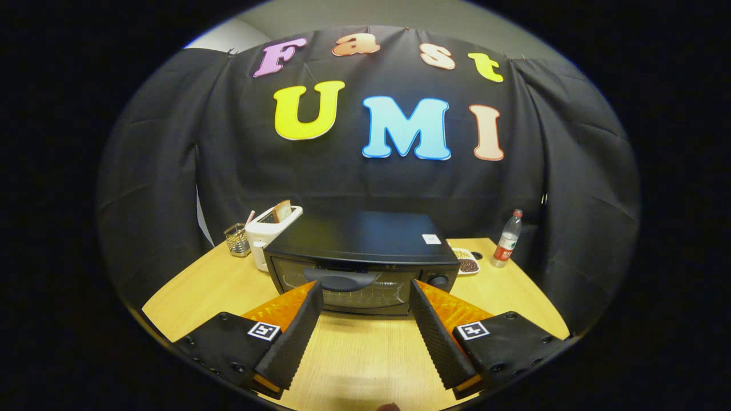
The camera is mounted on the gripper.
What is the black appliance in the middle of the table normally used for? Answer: It is normally used for heating or cooking food.
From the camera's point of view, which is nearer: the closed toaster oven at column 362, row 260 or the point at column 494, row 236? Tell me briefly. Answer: The closed toaster oven at column 362, row 260, I think.
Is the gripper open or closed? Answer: Open
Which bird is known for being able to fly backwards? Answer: The hummingbird is known for being able to fly backwards.
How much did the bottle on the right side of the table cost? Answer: Can't tell from the photo
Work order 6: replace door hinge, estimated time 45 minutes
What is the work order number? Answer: 6
